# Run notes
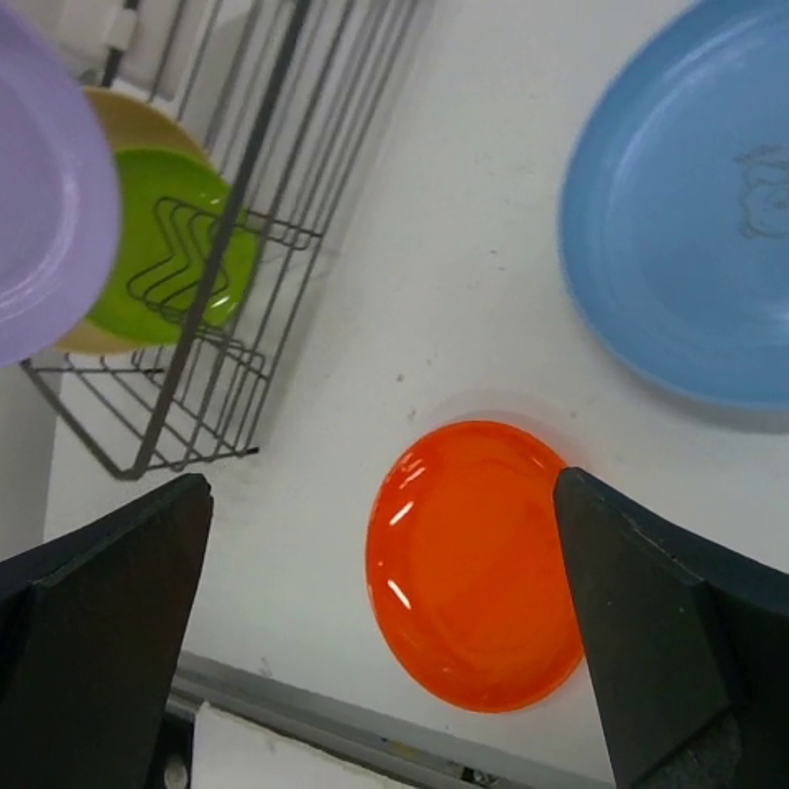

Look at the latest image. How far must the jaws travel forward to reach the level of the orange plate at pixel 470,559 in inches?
3.2
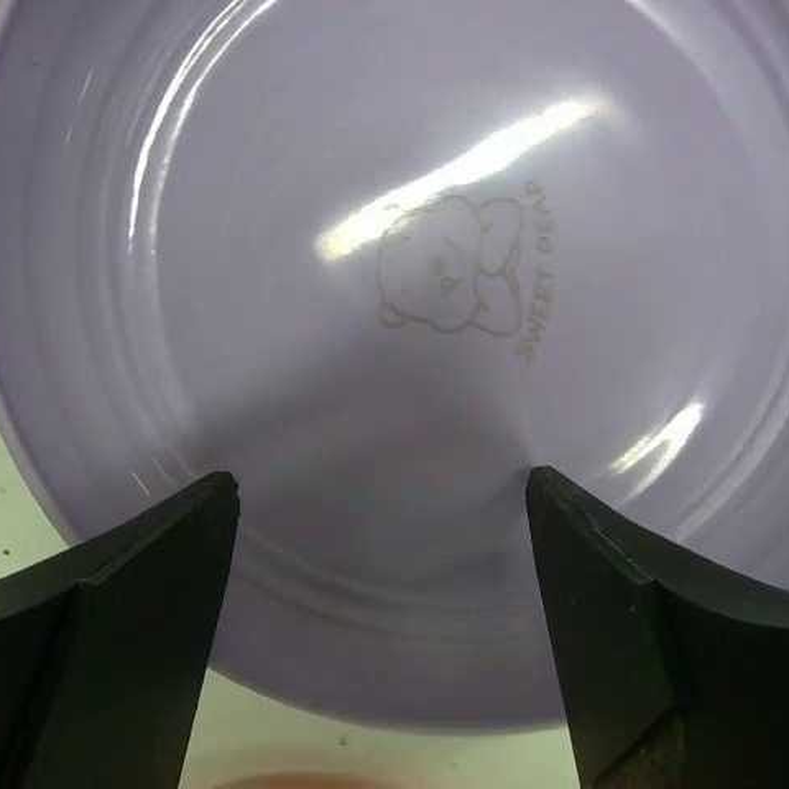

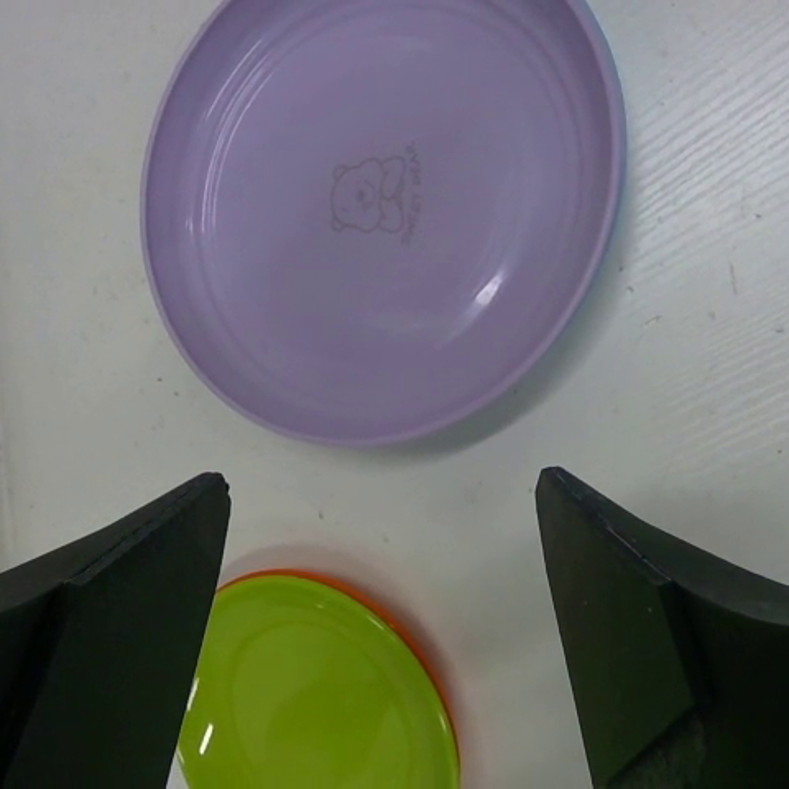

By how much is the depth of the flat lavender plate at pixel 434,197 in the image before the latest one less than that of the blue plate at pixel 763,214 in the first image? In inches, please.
5.5
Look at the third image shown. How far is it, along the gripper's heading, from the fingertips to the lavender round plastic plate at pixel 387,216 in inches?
5.8
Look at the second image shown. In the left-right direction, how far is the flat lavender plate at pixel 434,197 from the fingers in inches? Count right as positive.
0.5
